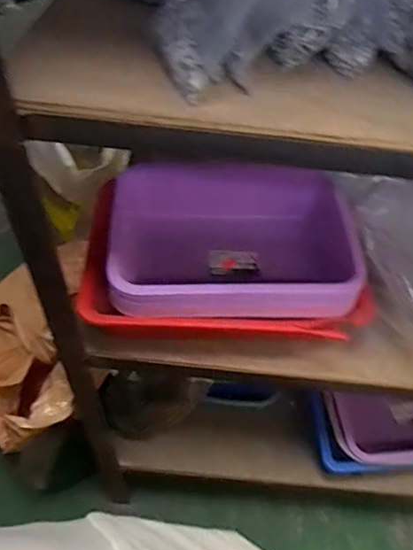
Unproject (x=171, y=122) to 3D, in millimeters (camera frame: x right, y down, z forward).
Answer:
(-26, -115, 389)

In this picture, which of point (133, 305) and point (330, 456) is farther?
point (330, 456)

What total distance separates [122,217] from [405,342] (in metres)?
0.421

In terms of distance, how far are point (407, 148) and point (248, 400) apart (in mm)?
707

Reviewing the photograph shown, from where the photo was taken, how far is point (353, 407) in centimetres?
107.3

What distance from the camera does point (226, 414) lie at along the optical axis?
1.093 m

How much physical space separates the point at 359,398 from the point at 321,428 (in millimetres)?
154

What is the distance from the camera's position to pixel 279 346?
703 mm

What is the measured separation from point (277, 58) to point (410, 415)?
0.825 m

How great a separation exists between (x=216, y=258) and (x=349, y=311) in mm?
193

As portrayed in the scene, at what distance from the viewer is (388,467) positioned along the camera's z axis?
3.065 ft

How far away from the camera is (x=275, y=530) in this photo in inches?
43.11

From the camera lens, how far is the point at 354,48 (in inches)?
18.28

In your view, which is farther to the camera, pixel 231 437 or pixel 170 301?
pixel 231 437

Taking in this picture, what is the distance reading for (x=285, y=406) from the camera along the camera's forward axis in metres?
1.091

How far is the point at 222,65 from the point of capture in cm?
43.2

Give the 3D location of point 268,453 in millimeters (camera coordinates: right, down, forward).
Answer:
(122, 352, 1047)

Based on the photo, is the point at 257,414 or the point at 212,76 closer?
the point at 212,76

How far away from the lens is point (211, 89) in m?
0.418

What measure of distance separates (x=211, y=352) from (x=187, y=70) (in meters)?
0.390

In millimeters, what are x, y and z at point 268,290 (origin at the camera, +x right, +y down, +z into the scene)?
(74, 19, 613)

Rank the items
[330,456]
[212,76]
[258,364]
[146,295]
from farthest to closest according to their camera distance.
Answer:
[330,456] → [258,364] → [146,295] → [212,76]

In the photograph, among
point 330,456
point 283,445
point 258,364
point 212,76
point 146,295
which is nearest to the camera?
point 212,76
